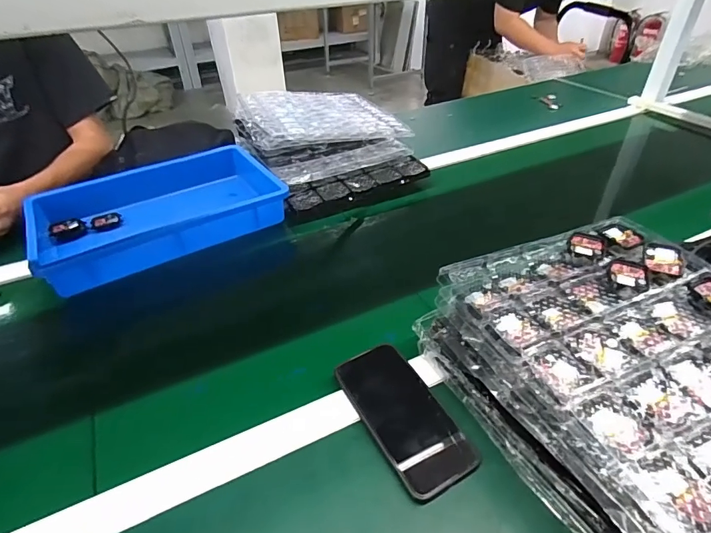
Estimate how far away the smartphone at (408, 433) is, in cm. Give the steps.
Edge pixels: (363, 352), (451, 485)
Physical span across the line of sight ≈ 16.2 cm
Apparent span = sqrt((451 - 363)^2 + (485 - 352)^2) = 159 px
Focal length ≈ 430 px
Depth = focal length * physical span / apparent span = 430 * 16.2 / 159 = 43.8 cm
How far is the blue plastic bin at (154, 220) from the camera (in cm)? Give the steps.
Edge pixels: (27, 261), (275, 175)
Physical span across the line of sight ≈ 44.7 cm
Apparent span = sqrt((275 - 27)^2 + (261 - 175)^2) = 262 px
Depth = focal length * physical span / apparent span = 430 * 44.7 / 262 = 73.4 cm
